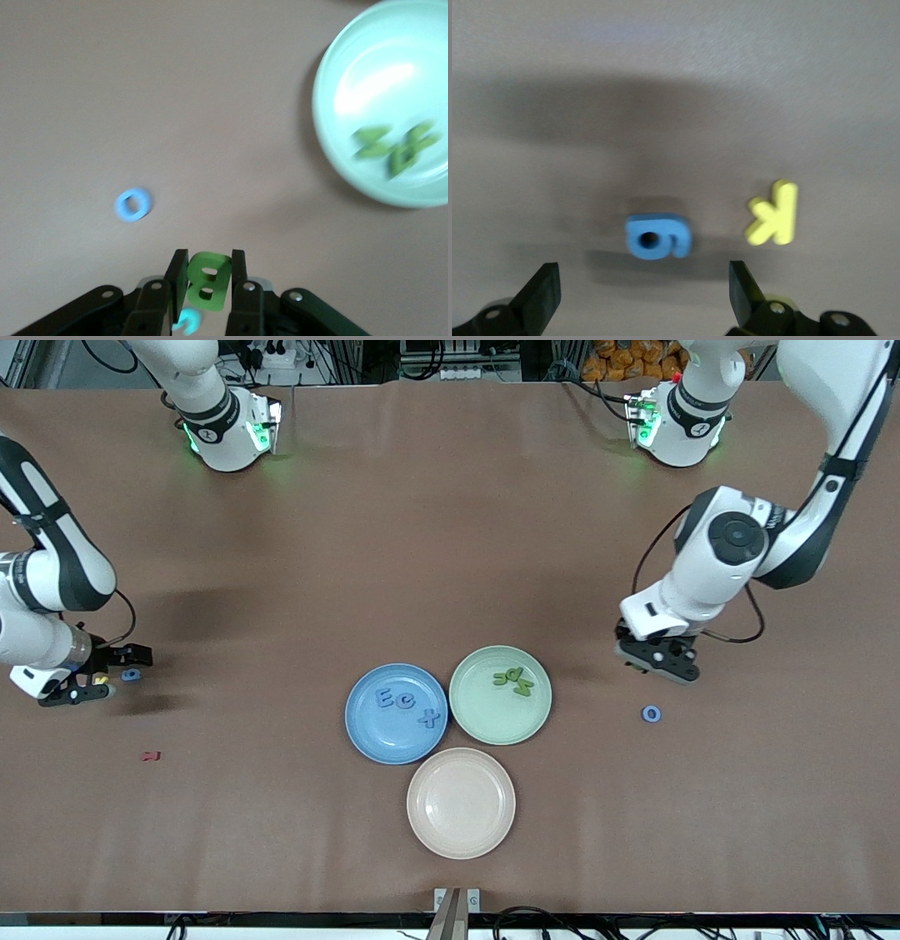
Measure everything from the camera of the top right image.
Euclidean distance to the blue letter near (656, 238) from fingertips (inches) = 0.9
